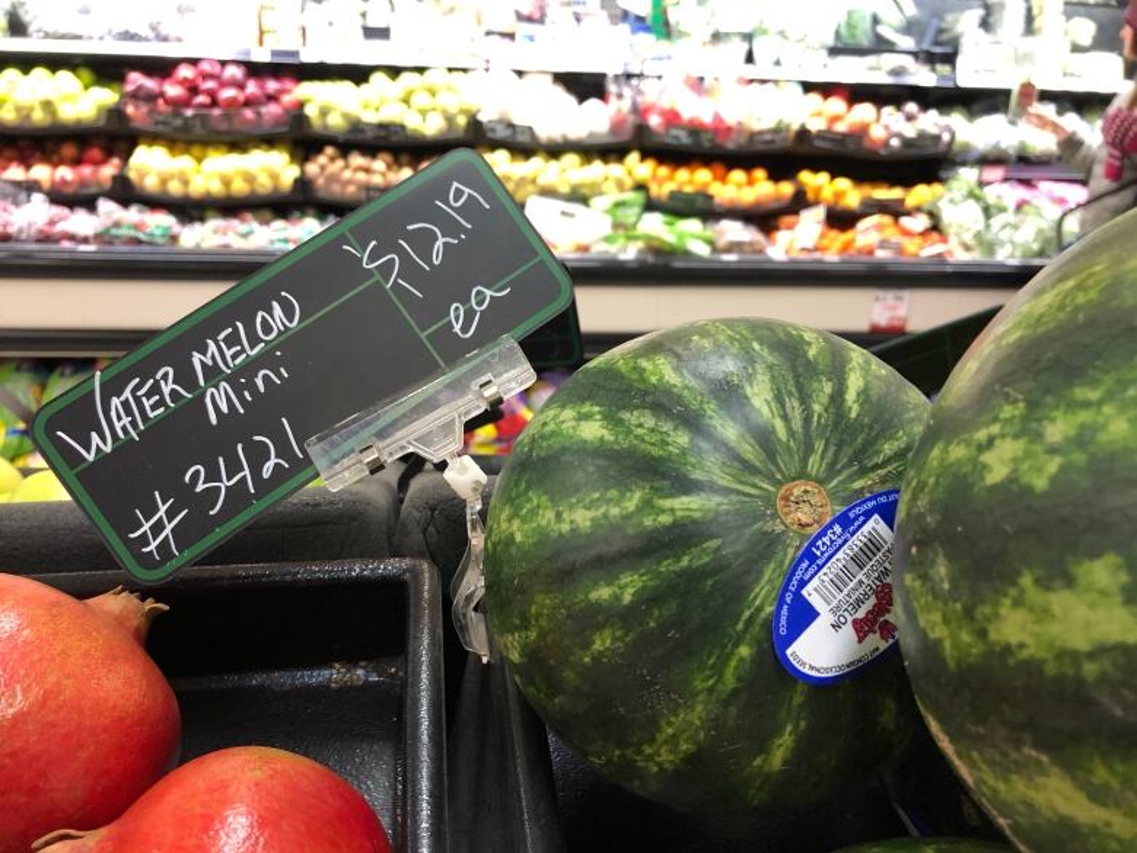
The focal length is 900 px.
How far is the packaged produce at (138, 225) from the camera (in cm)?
289.3
